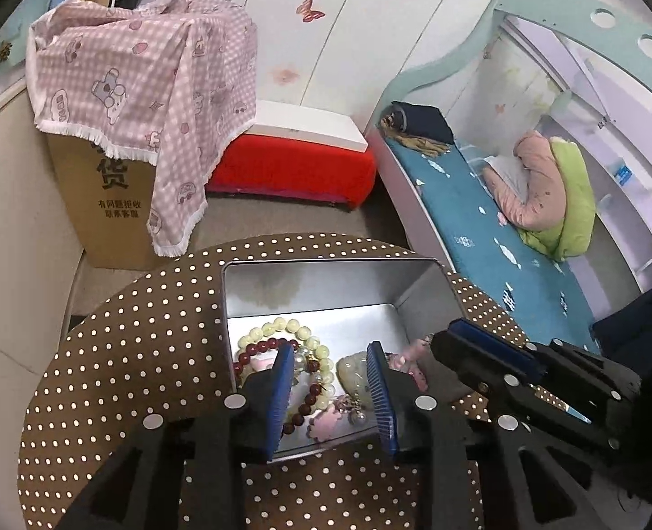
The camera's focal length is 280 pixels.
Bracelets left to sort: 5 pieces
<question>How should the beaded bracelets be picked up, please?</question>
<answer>Grip one gently by its beads and lift it slowly so it doesn't snag on the others.</answer>
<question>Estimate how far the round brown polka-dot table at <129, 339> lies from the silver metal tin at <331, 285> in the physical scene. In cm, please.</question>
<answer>14.4</answer>
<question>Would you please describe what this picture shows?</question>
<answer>A gripper reaches toward beaded bracelets in a metal tin on a round table, with a child-style bed and a cloth-draped cardboard box in the background.</answer>
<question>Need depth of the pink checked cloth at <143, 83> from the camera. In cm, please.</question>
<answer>36.5</answer>
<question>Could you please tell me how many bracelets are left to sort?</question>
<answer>There are 5 pieces left to sort.</answer>
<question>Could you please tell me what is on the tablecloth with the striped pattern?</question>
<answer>The tablecloth is polka-dotted, not striped.</answer>
